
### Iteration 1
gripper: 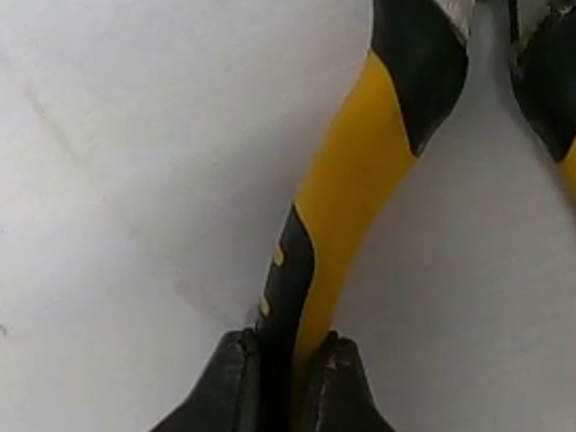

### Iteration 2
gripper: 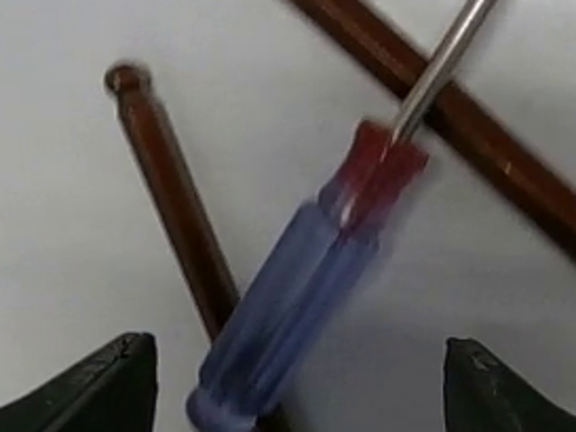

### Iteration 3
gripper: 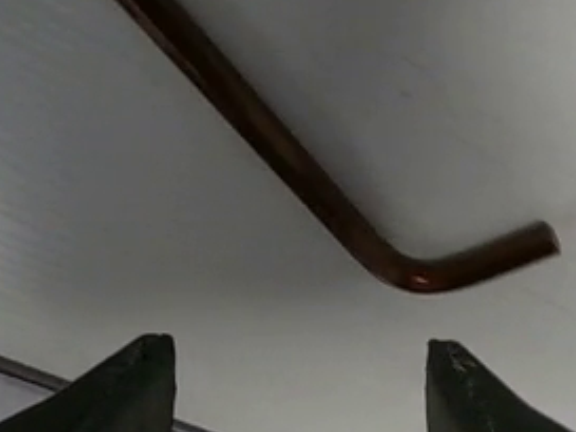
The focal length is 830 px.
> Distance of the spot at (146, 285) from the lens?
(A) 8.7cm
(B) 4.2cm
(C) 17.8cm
C
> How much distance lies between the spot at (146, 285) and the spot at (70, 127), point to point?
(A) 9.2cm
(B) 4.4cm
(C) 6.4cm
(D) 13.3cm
B
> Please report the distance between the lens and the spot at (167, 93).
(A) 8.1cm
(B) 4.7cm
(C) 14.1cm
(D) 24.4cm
C
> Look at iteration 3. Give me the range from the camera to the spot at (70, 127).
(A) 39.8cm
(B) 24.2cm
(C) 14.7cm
C
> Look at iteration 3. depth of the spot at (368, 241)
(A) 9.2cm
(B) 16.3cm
B
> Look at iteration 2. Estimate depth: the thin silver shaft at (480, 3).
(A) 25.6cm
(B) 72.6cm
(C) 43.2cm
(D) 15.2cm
D
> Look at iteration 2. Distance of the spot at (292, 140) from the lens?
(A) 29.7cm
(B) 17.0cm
B
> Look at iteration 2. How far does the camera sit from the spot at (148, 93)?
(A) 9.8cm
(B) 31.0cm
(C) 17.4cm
C
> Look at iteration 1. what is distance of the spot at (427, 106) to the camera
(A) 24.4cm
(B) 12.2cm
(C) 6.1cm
B
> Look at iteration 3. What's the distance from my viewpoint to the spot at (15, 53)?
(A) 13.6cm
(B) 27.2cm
A
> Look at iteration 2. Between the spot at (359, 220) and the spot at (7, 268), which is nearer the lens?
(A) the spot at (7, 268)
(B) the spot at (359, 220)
B
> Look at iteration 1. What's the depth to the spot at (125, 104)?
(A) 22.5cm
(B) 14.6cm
B
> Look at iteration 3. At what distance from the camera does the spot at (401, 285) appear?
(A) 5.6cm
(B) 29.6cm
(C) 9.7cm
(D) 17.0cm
D
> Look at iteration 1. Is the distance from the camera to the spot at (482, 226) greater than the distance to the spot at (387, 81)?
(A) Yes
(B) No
A
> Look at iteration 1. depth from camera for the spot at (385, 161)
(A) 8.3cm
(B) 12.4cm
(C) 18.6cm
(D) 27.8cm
B
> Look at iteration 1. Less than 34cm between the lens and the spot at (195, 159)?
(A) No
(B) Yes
B
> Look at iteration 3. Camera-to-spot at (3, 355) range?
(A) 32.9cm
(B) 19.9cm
B
